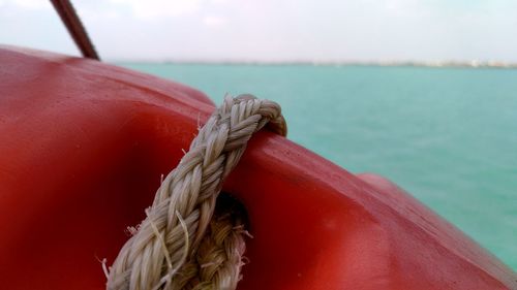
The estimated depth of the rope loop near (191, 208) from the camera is 31.7 centimetres.
